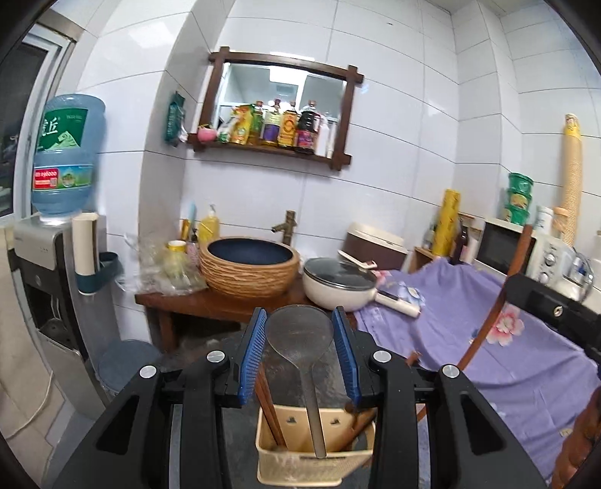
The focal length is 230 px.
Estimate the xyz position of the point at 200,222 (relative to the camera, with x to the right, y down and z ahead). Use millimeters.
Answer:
(-468, -106, 1017)

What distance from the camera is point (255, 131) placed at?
0.937m

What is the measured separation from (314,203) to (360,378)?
108.7 centimetres

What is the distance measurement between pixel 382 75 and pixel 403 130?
1.112 ft

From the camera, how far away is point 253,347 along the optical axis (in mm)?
89

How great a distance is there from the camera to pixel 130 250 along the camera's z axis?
671mm

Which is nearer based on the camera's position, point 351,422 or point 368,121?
point 351,422

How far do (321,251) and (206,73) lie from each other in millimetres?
1120

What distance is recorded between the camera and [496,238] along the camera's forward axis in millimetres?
760

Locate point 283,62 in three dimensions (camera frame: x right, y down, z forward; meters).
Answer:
(-0.085, -0.893, 0.883)

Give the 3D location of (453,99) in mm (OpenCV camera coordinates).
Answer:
(979, -943, 1038)

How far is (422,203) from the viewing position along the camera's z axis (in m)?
1.192

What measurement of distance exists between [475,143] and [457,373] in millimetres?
1448

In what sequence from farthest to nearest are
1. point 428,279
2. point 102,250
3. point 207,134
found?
point 428,279 → point 207,134 → point 102,250

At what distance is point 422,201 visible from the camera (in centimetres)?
118.9

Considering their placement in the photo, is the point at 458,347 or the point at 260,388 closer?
the point at 260,388

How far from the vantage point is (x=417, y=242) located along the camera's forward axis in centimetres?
124.9

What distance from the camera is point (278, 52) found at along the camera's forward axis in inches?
35.30

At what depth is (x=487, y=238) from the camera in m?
0.812

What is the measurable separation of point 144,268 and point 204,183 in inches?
20.47

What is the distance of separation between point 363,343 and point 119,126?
927mm

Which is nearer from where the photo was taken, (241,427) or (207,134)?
(241,427)

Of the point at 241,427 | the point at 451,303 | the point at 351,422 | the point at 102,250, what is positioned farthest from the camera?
the point at 451,303
